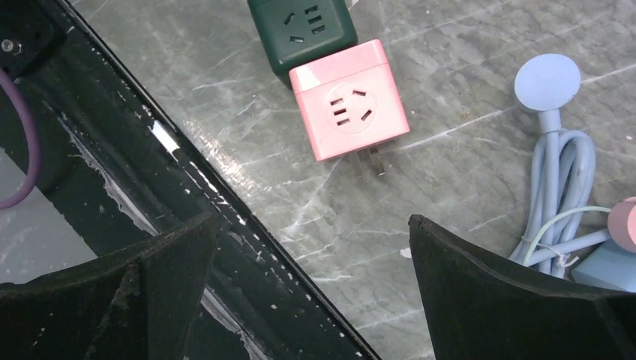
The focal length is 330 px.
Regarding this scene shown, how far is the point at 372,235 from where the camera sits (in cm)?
25.7

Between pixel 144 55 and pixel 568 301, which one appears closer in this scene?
pixel 568 301

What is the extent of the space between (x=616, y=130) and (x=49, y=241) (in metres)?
0.463

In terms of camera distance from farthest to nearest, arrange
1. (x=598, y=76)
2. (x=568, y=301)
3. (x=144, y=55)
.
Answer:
(x=144, y=55)
(x=598, y=76)
(x=568, y=301)

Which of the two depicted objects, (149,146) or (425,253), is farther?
(149,146)

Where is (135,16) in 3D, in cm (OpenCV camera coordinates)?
(-15.5, -13.3, 26.4)

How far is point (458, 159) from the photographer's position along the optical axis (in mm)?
248

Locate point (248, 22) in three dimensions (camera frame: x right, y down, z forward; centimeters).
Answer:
(-6.0, -12.3, 25.6)

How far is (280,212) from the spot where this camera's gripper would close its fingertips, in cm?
11.7

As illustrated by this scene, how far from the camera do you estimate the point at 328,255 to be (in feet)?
0.856

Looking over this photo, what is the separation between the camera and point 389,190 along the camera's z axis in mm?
254

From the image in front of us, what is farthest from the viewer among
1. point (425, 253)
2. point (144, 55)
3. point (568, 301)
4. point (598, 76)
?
point (144, 55)

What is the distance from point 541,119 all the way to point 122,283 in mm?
242

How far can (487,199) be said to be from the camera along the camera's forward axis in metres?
0.247

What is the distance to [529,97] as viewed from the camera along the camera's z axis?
21.0cm

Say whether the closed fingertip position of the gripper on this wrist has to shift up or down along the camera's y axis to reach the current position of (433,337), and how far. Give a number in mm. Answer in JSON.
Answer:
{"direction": "down", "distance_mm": 38}

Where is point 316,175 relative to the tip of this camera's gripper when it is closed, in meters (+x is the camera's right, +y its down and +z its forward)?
(0.000, -0.021, 0.109)

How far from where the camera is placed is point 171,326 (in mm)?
105

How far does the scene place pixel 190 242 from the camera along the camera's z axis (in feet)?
0.392

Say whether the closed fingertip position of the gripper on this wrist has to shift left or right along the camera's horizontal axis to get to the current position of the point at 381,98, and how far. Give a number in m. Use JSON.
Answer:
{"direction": "right", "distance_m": 0.040}

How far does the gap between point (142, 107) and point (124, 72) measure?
33 mm

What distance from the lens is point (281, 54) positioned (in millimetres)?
196

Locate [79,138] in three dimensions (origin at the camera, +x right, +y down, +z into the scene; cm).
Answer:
(-20.5, -3.4, 27.1)

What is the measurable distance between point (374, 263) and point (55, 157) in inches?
11.04

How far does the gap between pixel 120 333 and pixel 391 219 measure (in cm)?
20.4

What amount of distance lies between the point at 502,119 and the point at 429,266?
17.5 cm

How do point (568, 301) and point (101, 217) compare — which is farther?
point (101, 217)
